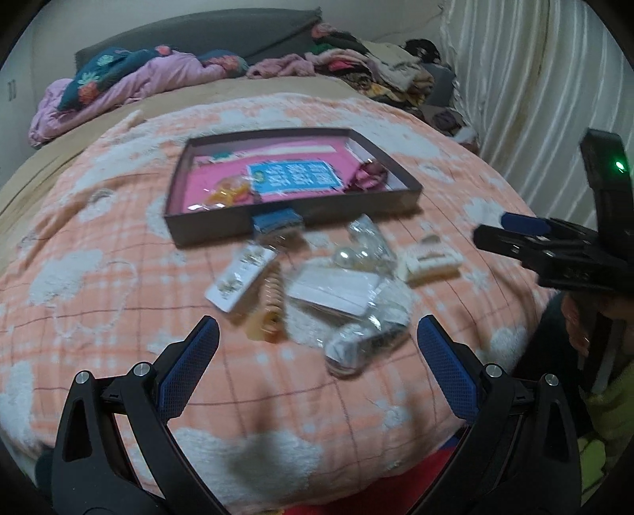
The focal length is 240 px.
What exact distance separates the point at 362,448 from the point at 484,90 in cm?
205.0

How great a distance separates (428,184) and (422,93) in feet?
5.58

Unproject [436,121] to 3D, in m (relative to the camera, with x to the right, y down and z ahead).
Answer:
(0.796, -0.870, 1.304)

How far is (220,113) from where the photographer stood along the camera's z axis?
557 millimetres

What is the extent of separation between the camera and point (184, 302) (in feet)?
0.61

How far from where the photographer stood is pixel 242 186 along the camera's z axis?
0.28 meters

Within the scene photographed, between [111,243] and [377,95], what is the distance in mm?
1797

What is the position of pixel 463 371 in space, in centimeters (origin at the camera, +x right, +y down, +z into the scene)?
(5.1, 4.1, 6.6)

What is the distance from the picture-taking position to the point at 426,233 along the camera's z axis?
0.28 meters

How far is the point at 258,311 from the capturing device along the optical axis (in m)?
0.18

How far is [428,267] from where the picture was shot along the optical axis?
0.22 metres

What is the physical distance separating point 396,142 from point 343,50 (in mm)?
1419

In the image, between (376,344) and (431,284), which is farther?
(431,284)

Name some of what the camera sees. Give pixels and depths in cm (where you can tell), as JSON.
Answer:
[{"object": "shallow rectangular cardboard tray", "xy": [206, 232], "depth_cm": 22.3}, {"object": "crinkled clear sleeve", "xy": [337, 291]}]

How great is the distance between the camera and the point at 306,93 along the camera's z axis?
0.82 meters

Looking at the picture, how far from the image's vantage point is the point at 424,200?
0.33 meters

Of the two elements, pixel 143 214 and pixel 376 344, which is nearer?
pixel 376 344
